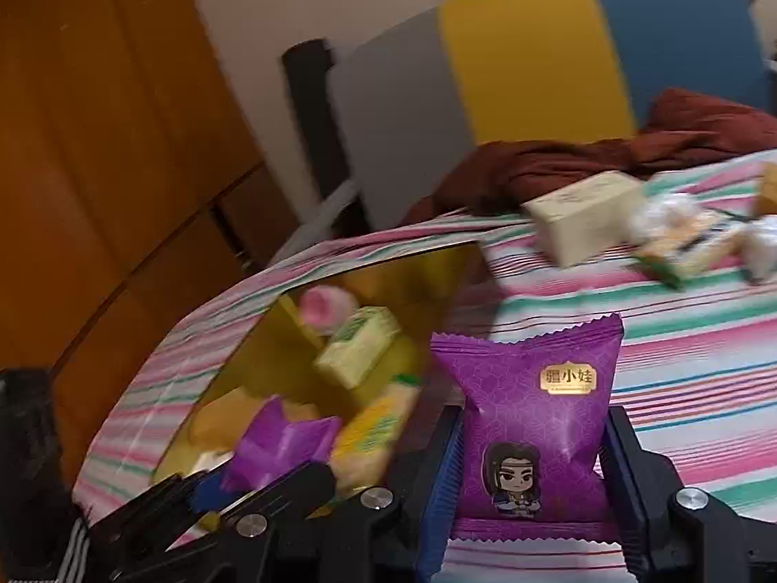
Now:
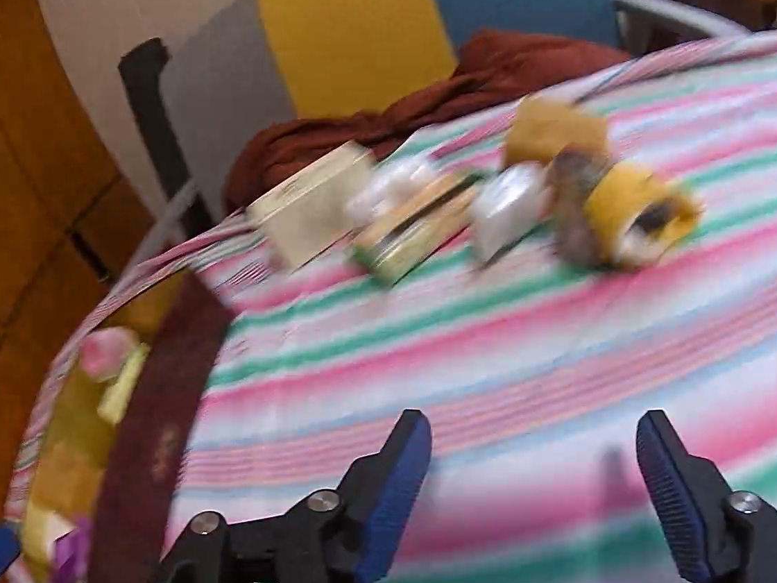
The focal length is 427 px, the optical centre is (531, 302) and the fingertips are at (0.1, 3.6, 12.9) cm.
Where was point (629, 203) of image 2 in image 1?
out of view
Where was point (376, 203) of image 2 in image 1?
[655, 224]
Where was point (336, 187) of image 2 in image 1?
[618, 205]
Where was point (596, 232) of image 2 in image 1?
out of view
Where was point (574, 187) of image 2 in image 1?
out of view
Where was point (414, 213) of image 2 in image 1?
[694, 237]
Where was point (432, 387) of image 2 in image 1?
[739, 359]
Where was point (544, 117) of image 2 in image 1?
out of view
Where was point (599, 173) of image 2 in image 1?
out of view
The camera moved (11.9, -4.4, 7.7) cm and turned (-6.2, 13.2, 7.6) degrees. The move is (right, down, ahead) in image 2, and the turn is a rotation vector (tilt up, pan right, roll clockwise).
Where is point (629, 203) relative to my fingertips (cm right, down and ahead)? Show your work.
In image 1: out of view, so can't triangulate
Estimated depth ≈ 18.5 cm
Right of the camera ≈ 4.4 cm
Down from the camera ≈ -4.5 cm
Offset = (right, down, depth) - fingertips = (4.4, -4.5, 18.5) - (0.1, 3.6, 12.9) = (4.3, -8.1, 5.6) cm
Between the fingers? no
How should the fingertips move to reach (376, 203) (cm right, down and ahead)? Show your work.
In image 1: (655, 224)
Lens distortion: too large to triangulate
Estimated depth ≈ 27.6 cm
Right of the camera ≈ -10.8 cm
Down from the camera ≈ -6.9 cm
Offset = (right, down, depth) - fingertips = (-10.8, -6.9, 27.6) - (0.1, 3.6, 12.9) = (-10.9, -10.5, 14.7) cm
Between the fingers? no
